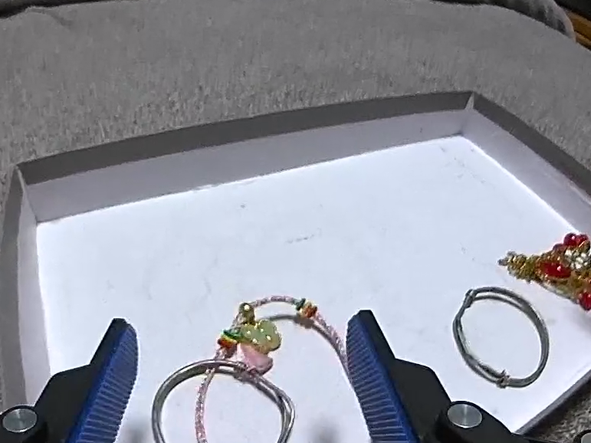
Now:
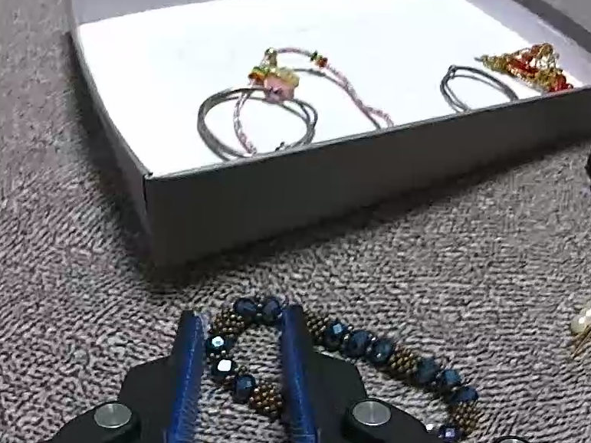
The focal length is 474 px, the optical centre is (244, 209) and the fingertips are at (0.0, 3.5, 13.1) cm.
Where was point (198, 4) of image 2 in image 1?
[176, 196]
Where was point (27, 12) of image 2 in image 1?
out of view
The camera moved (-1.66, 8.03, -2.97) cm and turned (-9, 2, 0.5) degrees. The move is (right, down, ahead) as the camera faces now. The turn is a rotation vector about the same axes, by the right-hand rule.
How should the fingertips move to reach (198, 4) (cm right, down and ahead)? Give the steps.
Same point in image 1: (176, 196)
Lens distortion: too large to triangulate
Depth by eye ≈ 26.7 cm
Right of the camera ≈ -2.8 cm
Down from the camera ≈ -12.4 cm
Offset = (right, down, depth) − fingertips = (-2.8, -12.4, 26.7) − (0.0, 3.5, 13.1) = (-2.8, -15.9, 13.6) cm
Would the fingertips close on that exact spot? no
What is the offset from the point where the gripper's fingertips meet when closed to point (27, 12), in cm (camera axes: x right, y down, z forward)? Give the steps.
Same point in image 1: out of view, so can't triangulate
Depth by eye ≈ 26.8 cm
Right of the camera ≈ -14.3 cm
Down from the camera ≈ -12.9 cm
Offset = (right, down, depth) − fingertips = (-14.3, -12.9, 26.8) − (0.0, 3.5, 13.1) = (-14.3, -16.4, 13.7) cm
Would the fingertips close on that exact spot? no
